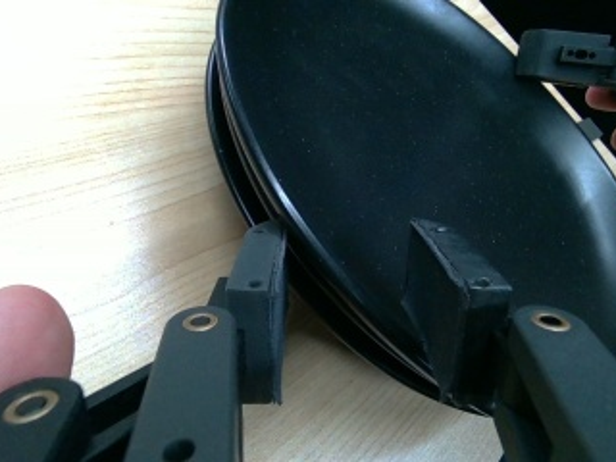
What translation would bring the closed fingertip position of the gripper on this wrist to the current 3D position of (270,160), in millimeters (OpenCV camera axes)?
(-20, -25, -11)

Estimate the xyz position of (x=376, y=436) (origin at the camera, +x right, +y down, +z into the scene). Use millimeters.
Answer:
(23, 68, 138)

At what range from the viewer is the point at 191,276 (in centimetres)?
13.4

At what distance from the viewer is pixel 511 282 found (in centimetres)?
18.6

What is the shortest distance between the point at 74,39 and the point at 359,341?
14.9cm

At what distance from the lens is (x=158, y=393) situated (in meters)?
0.056

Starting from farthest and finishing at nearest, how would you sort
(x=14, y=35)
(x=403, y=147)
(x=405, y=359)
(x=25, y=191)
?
(x=403, y=147) → (x=14, y=35) → (x=25, y=191) → (x=405, y=359)

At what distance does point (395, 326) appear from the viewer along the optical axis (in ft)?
0.326

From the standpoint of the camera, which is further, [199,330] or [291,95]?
[291,95]

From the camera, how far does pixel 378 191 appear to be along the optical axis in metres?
0.176

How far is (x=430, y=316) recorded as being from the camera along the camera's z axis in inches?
3.43

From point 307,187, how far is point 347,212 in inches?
0.86

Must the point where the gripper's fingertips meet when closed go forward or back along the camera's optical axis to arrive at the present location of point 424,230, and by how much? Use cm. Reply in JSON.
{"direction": "back", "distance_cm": 1.8}

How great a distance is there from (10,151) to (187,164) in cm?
5.3

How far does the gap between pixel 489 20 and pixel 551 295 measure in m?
0.315

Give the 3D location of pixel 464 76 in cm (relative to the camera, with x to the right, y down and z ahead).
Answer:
(8.6, -8.5, 22.7)

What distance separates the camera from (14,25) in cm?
14.6

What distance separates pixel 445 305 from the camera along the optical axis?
80mm

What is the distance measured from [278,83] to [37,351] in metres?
0.128

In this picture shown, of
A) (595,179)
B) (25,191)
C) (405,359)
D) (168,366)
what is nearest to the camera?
(168,366)

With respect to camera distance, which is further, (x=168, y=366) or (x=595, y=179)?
(x=595, y=179)

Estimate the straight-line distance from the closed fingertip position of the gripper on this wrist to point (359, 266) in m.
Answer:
0.026

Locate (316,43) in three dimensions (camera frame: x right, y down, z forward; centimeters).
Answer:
(0.4, -8.4, 18.6)

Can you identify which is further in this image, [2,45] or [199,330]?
[2,45]

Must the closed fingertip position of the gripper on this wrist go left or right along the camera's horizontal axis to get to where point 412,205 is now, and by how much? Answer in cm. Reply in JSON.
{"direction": "right", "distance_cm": 3.5}

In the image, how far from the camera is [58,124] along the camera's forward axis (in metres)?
0.137

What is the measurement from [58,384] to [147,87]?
0.431 feet
